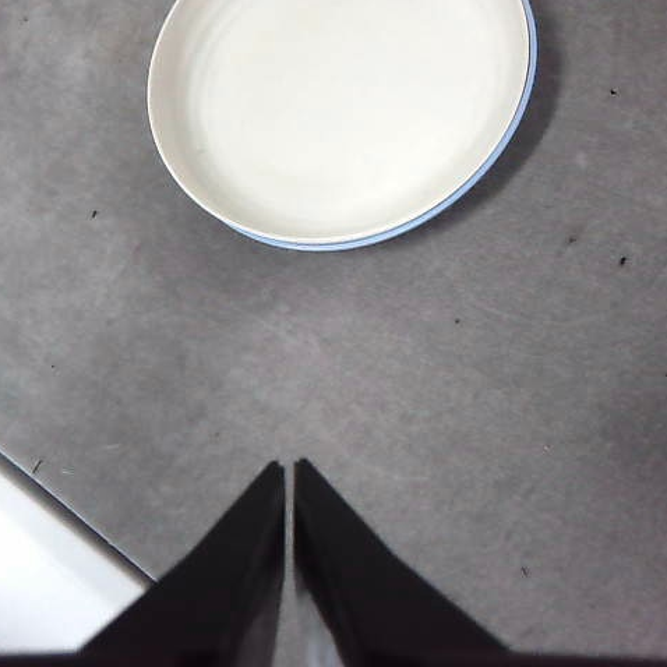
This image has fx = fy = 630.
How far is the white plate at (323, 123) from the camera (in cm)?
33.5
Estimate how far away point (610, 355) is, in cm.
28.5
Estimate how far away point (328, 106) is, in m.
0.36
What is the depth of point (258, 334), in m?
0.34
